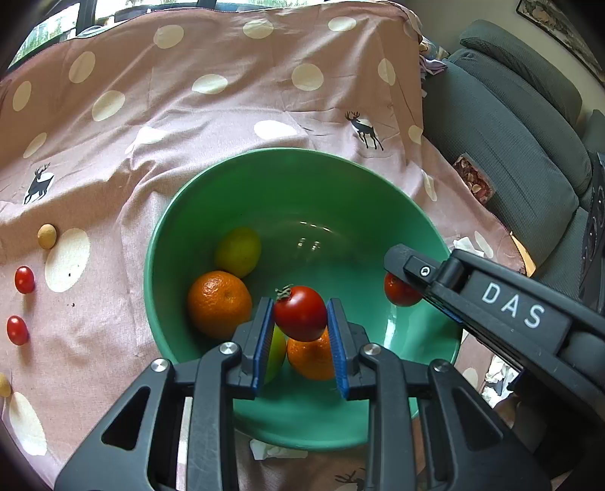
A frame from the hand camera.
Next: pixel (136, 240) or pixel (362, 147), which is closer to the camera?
Pixel (136, 240).
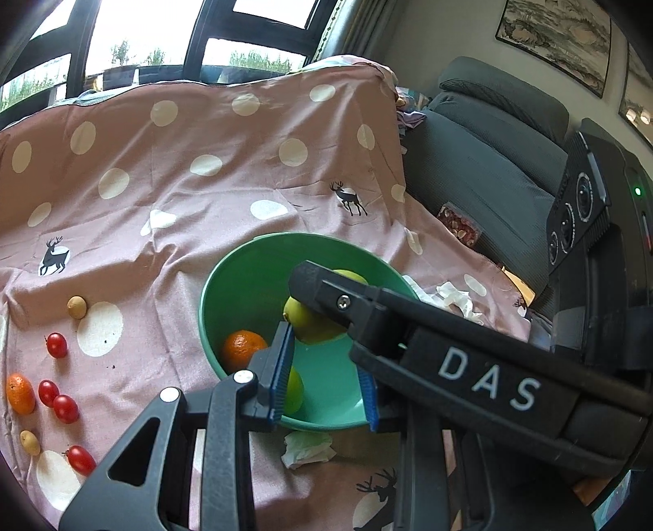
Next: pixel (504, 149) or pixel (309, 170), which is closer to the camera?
Pixel (309, 170).
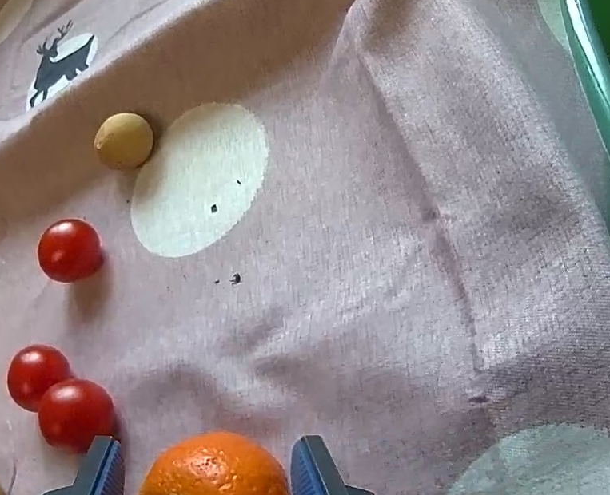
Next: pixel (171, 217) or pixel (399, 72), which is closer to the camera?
Pixel (399, 72).
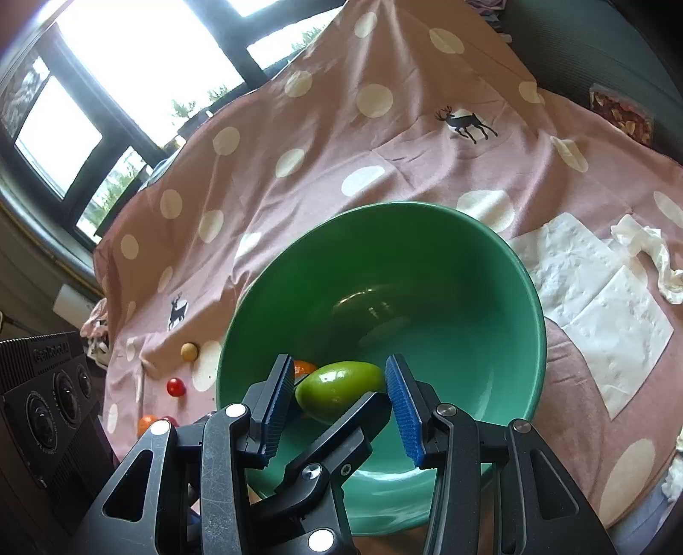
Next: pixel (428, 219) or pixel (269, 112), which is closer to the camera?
Pixel (428, 219).
